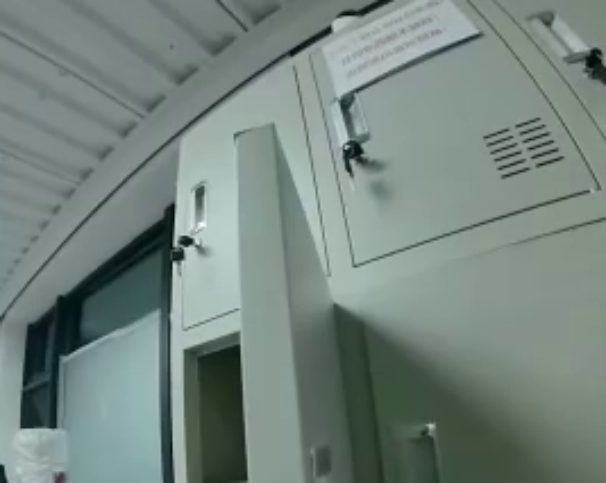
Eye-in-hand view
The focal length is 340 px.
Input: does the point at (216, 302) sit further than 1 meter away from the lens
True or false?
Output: False
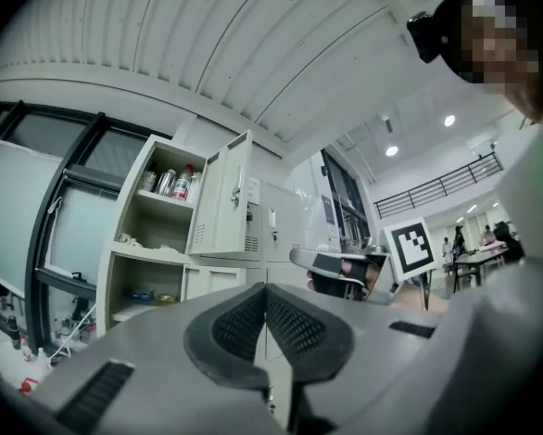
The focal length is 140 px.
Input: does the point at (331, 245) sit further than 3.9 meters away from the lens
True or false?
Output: False
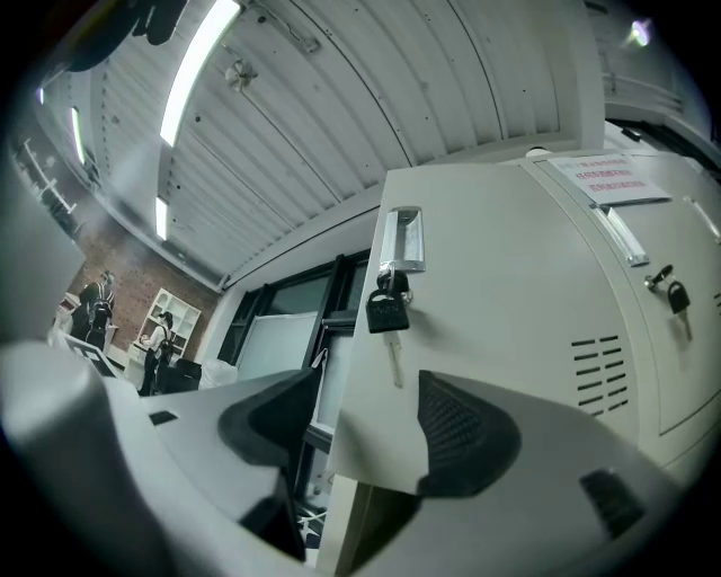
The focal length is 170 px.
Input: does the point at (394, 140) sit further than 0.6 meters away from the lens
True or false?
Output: True
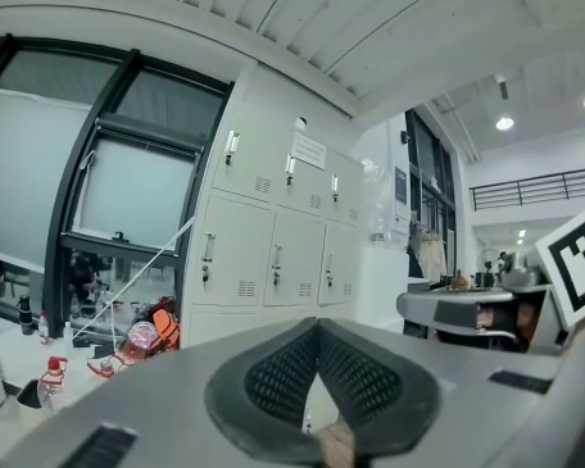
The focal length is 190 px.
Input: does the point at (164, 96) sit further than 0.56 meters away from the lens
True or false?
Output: True
